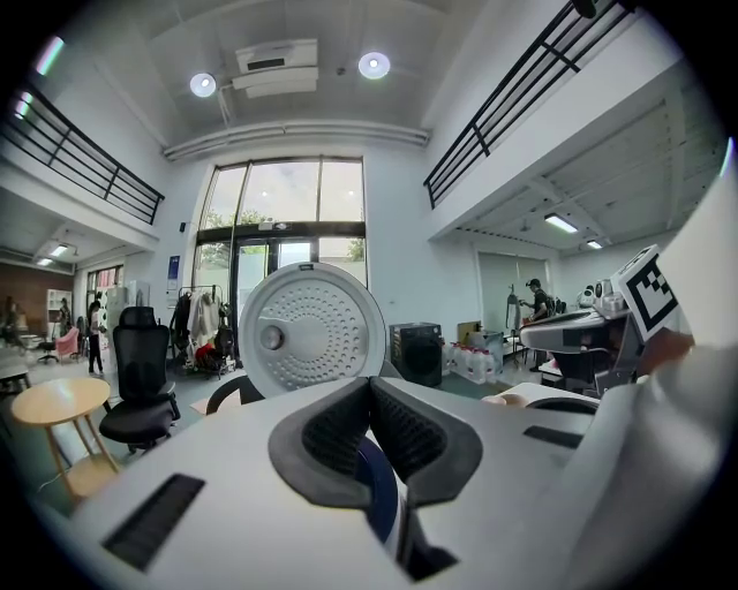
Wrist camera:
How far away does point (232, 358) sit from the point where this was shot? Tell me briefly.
2.93m.
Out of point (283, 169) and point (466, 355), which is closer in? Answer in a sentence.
Point (466, 355) is closest.
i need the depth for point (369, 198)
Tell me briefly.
Looks like 3.48m.
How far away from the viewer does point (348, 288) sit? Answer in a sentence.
Its depth is about 0.31m.
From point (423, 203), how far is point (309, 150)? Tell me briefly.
roughly 3.01m
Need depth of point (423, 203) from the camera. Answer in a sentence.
I'd say 3.62m.
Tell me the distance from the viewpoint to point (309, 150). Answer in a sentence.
Its depth is about 3.40m.
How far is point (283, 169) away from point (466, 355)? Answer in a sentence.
I'd say 5.47m.
